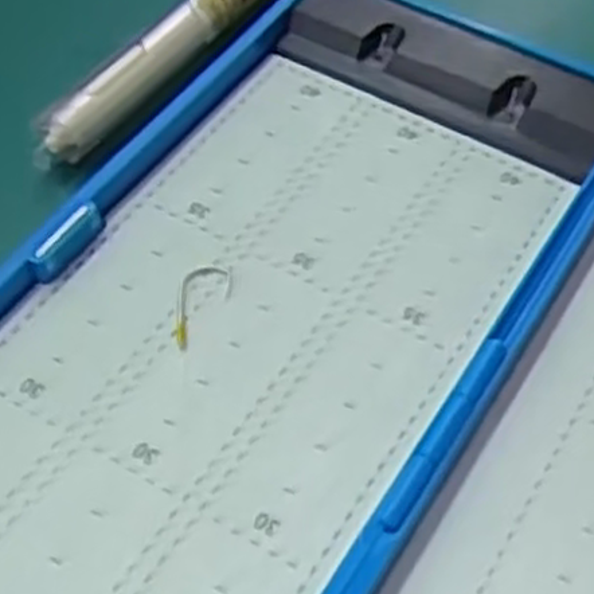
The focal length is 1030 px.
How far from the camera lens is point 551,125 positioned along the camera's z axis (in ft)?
0.74

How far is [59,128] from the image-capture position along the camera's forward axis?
22.6 cm

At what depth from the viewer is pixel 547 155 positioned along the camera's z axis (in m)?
0.23

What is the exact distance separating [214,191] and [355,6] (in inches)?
2.53

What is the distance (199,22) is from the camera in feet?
0.81

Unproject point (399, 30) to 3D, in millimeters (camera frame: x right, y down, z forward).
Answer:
(25, -64, 246)

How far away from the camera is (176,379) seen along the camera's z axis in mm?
193

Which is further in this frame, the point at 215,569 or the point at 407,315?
the point at 407,315

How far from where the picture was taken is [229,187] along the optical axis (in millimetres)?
223

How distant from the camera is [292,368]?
7.65 inches

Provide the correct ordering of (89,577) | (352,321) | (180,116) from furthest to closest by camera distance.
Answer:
(180,116) → (352,321) → (89,577)

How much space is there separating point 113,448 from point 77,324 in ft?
0.09

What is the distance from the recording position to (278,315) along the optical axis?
202mm

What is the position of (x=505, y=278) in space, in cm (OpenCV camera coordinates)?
(4.2, -0.4, 20.6)

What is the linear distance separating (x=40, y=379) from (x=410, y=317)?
0.231 feet

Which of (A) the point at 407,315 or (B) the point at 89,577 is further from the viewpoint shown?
(A) the point at 407,315

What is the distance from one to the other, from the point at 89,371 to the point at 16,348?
1.5 cm

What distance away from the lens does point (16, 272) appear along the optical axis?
20.3 cm

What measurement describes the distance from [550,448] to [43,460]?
90 millimetres

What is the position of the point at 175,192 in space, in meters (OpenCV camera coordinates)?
(-0.026, -0.022, 0.221)

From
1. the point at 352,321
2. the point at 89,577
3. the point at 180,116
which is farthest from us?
the point at 180,116
